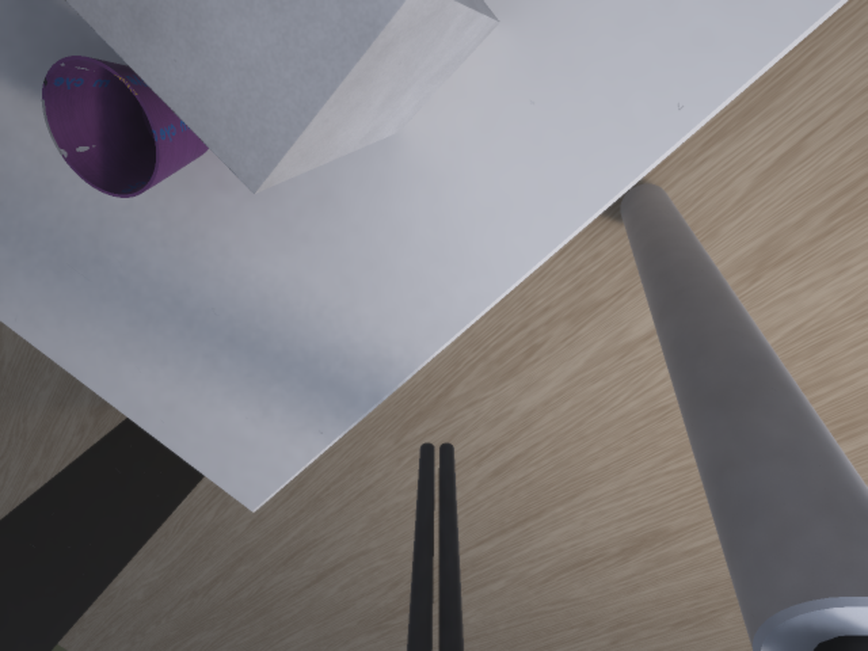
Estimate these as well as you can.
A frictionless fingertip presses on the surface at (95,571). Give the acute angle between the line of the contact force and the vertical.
~90 degrees
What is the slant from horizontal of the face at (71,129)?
~80 degrees
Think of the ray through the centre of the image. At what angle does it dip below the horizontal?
~58 degrees
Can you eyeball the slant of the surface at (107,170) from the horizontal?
~80 degrees
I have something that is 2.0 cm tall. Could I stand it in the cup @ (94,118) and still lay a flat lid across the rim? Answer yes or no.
yes
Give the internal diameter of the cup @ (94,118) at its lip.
~4.6 cm
